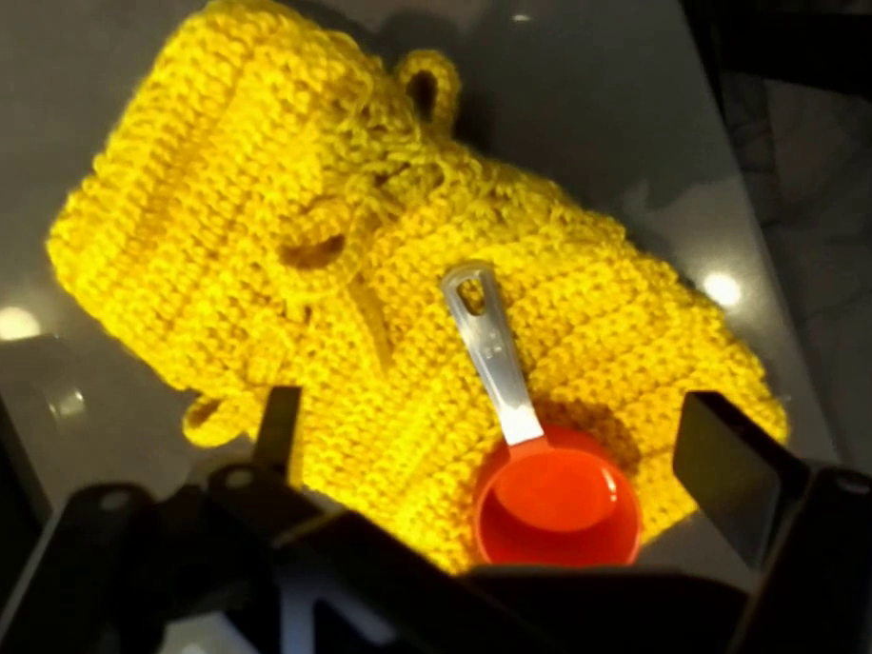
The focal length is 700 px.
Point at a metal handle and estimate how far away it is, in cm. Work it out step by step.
Position in the image: (485, 329)
Edge pixels: (462, 264), (518, 442)
Size in the image = √((518 − 462)² + (442 − 264)²) = 187 px
Real size ≈ 7.1 cm
Depth = focal length × real size ÷ size in the image = 700 × 7.1 ÷ 187 = 26.6 cm
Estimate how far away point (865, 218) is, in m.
1.073
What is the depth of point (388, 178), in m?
0.243
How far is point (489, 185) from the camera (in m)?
0.233
